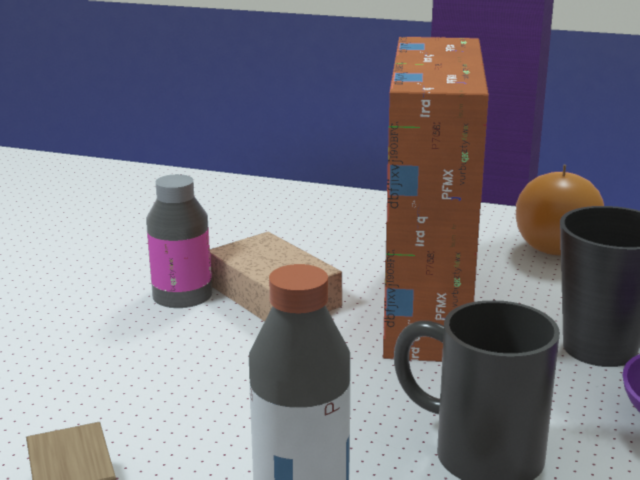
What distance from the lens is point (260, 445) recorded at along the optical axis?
51.4cm

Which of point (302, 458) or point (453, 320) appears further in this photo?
point (453, 320)

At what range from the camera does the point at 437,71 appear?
672 millimetres

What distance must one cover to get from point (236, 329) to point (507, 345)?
0.762ft

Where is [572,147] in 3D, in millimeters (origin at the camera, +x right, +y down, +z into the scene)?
(810, -297, 3100)

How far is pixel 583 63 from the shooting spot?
4106mm

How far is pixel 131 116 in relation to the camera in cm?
342.9

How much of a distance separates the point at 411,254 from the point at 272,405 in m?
0.209

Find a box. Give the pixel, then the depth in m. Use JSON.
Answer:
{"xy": [433, 185], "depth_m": 0.648}

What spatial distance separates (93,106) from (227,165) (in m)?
0.845

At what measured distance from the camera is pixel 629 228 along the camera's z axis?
711mm

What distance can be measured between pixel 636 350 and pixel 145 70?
139.74 inches

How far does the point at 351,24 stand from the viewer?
4858 mm

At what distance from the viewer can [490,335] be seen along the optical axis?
60.4 cm

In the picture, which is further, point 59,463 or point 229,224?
point 229,224

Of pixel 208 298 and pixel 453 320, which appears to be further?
pixel 208 298

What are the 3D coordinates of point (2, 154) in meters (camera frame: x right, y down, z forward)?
(-0.371, -0.100, 1.128)

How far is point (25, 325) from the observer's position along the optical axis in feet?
2.480
